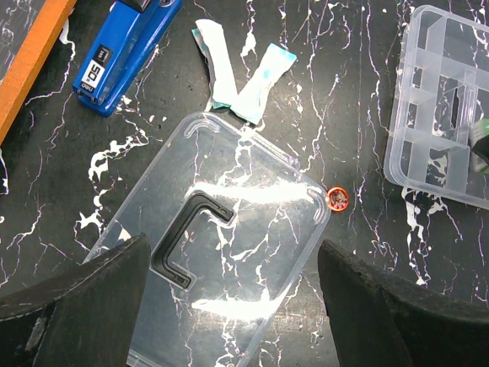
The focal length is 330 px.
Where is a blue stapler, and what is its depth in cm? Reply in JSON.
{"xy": [136, 24], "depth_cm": 27.5}
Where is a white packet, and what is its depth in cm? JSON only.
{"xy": [248, 105], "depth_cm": 32.5}
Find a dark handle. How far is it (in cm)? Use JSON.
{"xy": [200, 202], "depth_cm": 29.3}
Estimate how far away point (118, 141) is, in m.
0.307
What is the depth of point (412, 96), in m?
0.367
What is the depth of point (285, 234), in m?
0.328
